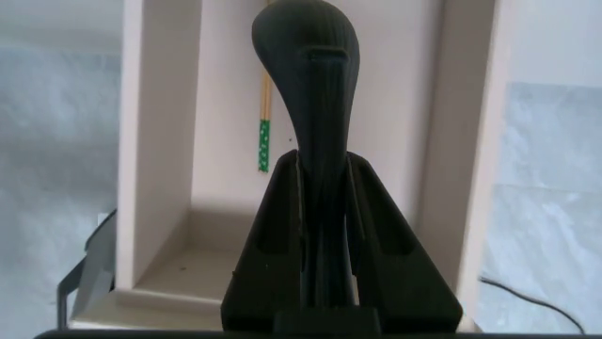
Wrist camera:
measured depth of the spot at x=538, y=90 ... 758 millimetres
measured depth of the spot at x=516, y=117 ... 767 millimetres
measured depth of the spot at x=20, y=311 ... 958 millimetres
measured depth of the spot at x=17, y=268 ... 939 millimetres
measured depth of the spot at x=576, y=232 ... 790 millimetres
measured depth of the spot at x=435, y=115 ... 412 millimetres
